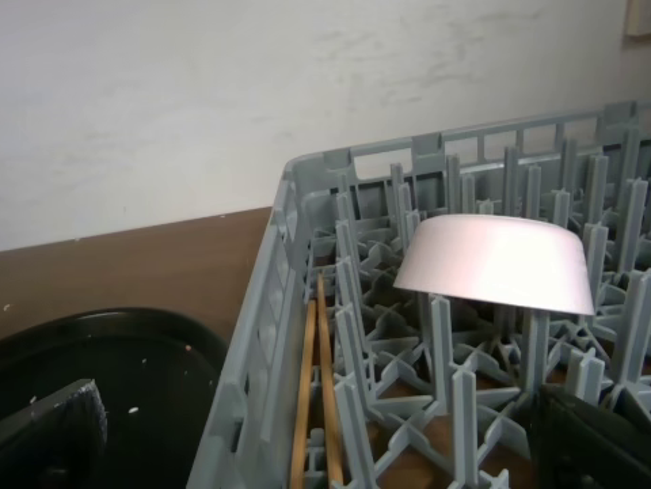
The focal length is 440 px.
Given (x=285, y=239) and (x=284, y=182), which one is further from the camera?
(x=284, y=182)

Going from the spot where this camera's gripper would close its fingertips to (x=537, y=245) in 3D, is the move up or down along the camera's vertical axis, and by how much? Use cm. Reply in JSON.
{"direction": "up", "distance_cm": 3.4}

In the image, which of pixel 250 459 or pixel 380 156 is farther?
pixel 380 156

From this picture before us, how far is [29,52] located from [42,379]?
0.416m

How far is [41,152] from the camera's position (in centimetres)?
60.2

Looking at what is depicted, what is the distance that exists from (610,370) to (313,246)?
0.934ft

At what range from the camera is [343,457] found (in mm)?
251

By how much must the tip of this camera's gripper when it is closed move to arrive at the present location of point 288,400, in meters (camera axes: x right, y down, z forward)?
(-0.020, 0.063, 0.180)

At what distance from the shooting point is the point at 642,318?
250 mm

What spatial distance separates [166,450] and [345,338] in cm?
15.3

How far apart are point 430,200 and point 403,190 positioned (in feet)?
0.233

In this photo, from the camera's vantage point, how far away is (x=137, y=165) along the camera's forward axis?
2.008ft

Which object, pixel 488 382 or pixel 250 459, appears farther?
pixel 488 382

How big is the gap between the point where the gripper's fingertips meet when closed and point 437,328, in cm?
17.3

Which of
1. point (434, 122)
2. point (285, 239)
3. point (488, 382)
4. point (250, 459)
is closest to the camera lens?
point (250, 459)

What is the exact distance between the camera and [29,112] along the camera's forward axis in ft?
1.887

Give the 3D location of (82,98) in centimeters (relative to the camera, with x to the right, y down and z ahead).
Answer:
(-32.3, -19.3, 56.8)

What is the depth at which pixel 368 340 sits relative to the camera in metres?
0.339

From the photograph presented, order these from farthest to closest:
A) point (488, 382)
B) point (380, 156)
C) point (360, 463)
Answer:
1. point (380, 156)
2. point (488, 382)
3. point (360, 463)

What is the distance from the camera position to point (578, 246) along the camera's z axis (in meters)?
0.262

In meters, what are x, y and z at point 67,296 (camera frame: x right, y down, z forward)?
(-0.312, 0.063, 0.517)

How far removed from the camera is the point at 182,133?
1.941ft

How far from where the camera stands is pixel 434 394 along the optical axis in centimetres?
28.3

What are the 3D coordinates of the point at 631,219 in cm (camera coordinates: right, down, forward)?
(22.9, -1.9, 33.5)

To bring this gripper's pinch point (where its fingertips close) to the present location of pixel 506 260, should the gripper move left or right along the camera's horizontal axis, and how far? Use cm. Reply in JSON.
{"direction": "right", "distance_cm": 10.2}

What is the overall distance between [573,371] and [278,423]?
0.155 m

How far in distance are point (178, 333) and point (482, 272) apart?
0.273 meters
